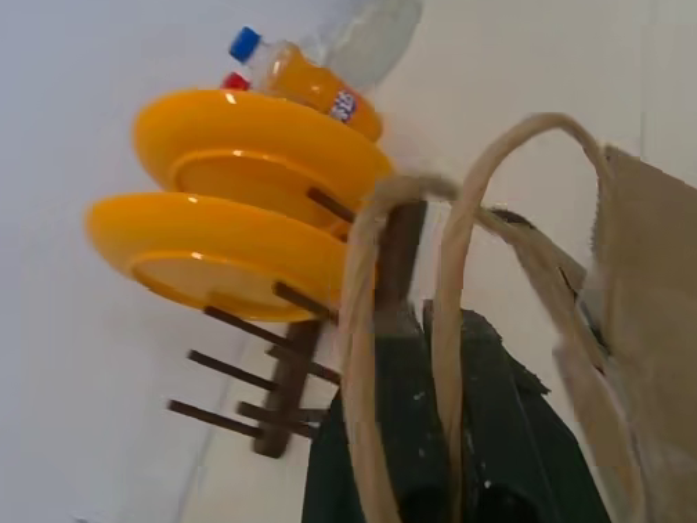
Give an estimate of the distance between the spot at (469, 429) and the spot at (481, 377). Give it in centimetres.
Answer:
0.7 cm.
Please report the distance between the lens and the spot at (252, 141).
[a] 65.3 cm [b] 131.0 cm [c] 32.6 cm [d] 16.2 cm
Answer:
[c]
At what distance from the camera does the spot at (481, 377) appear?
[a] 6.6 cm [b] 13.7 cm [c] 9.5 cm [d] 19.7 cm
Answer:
[a]
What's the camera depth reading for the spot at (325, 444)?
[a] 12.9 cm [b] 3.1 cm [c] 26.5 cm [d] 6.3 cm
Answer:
[d]
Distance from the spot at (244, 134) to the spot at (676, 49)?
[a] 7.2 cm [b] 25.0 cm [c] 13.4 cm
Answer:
[b]
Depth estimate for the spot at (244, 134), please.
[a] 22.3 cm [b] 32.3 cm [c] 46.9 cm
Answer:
[b]
